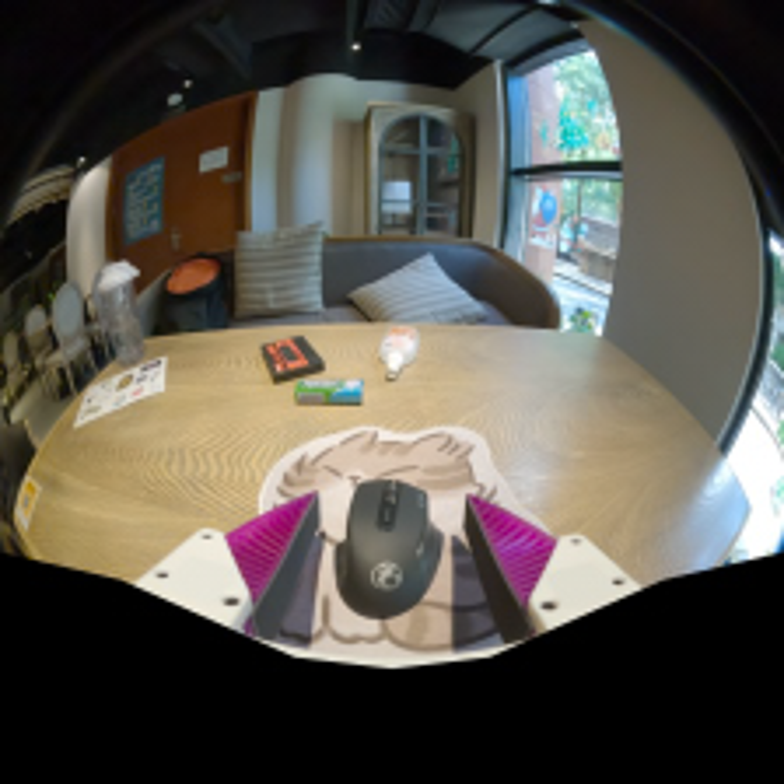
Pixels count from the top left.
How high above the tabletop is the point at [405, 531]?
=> It's 1.4 inches up.
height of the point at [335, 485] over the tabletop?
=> Its height is 0.0 inches.
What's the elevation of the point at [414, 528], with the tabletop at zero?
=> Its height is 1.4 inches.
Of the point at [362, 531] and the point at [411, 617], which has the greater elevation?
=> It's the point at [362, 531].
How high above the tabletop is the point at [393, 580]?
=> Its height is 1.2 inches.
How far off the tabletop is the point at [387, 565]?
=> Its height is 1.4 inches.
